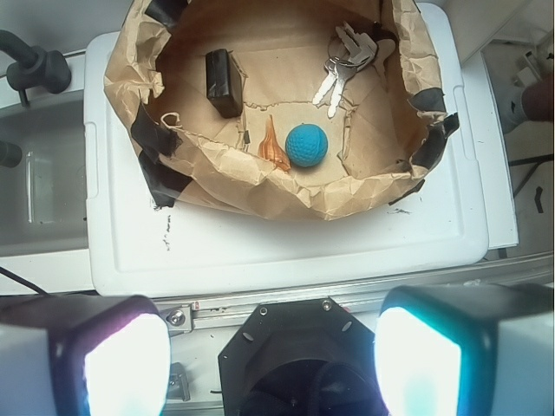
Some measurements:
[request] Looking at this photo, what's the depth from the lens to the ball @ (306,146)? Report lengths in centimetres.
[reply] 26.9 cm
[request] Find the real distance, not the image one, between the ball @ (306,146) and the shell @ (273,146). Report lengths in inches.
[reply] 1.3 in
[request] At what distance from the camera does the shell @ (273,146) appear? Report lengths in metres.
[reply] 0.280 m
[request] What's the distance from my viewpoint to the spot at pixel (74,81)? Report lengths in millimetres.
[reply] 309 mm
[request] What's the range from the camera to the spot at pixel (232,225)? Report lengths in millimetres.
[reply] 291 mm
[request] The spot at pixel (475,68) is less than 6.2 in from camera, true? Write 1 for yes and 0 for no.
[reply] 0
